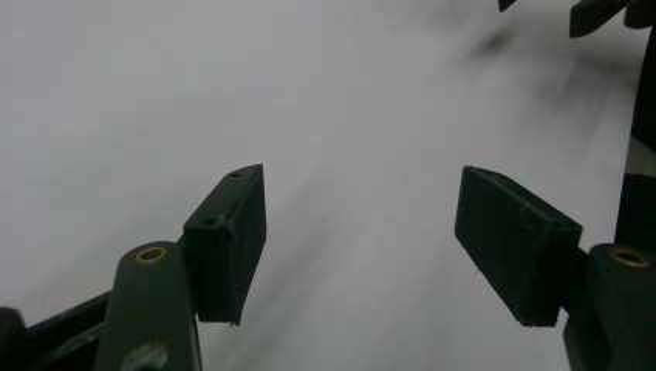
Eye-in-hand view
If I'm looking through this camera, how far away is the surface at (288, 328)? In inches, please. 5 in
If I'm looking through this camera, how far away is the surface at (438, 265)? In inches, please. 7 in
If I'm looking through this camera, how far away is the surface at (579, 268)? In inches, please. 3 in
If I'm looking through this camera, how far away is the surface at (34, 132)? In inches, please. 6 in
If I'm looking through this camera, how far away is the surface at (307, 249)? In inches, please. 6 in
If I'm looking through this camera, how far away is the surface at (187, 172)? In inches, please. 6 in
